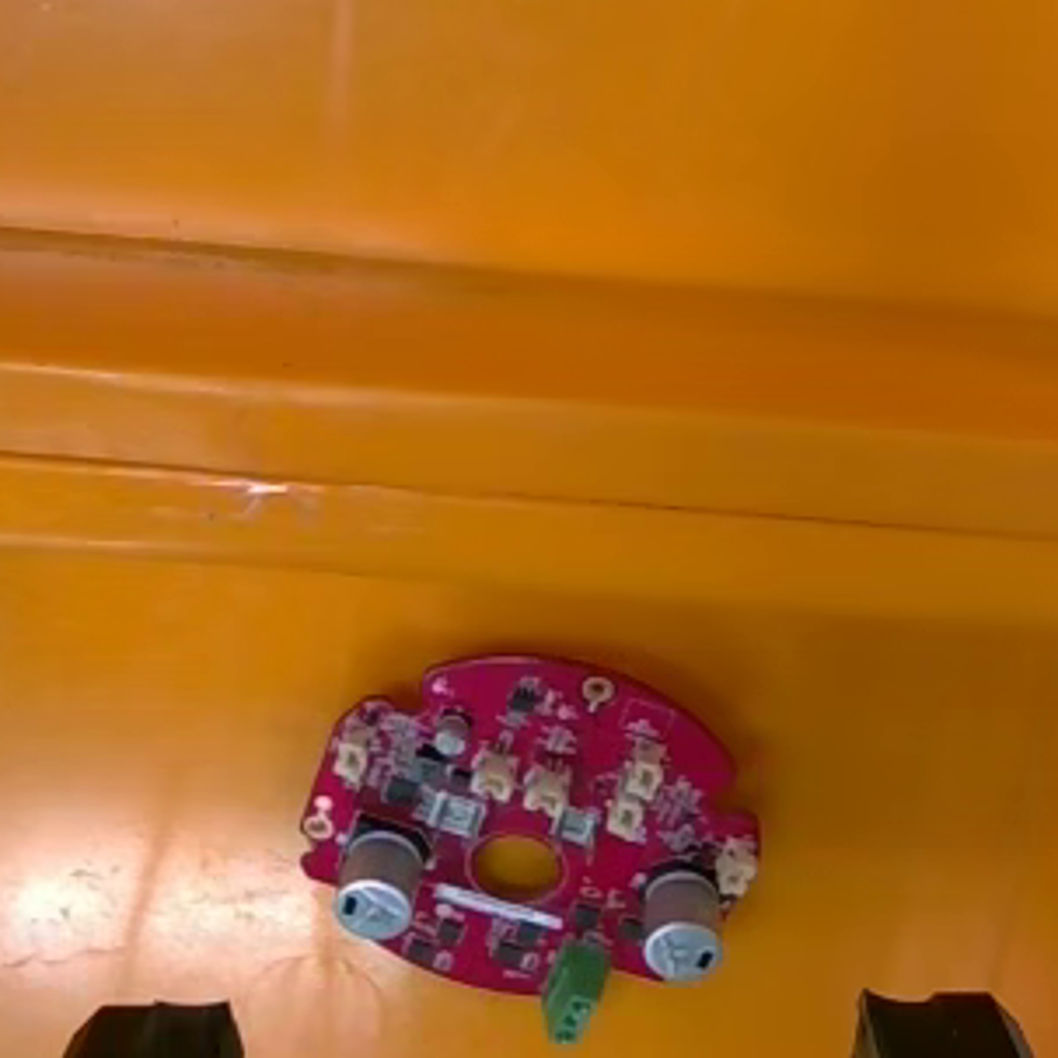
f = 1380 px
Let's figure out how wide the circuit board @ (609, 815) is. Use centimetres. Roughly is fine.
9

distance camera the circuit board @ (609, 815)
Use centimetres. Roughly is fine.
28

